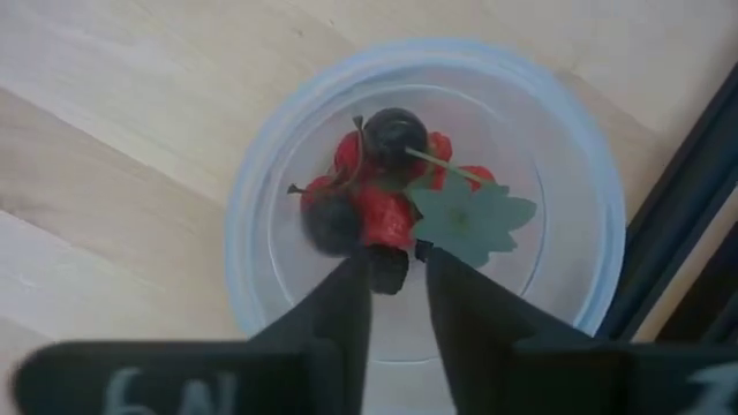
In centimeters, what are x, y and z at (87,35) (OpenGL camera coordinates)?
(-11.6, 7.1, -15.3)

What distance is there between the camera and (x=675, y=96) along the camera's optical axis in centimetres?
18.3

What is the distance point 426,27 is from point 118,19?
0.426 feet

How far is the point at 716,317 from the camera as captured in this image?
0.631ft

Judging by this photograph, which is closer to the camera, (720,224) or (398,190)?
(398,190)

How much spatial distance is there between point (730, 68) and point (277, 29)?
220 mm

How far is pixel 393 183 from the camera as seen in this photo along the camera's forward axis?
0.133 metres

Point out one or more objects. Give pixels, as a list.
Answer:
- tub (278,151)

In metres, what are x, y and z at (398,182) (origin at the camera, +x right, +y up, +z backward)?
(0.011, 0.009, -0.133)

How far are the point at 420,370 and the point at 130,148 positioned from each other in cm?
16.9

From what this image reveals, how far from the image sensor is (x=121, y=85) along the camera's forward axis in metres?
0.157

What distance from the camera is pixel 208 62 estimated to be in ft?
0.521

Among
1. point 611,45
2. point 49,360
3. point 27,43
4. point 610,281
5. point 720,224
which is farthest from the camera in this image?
point 720,224

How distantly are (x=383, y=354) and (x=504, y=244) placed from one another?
92mm

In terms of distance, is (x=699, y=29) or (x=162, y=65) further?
(x=699, y=29)

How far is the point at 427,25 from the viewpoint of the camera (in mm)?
165

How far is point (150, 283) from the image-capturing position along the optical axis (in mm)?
168

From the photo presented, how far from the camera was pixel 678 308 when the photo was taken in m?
0.204
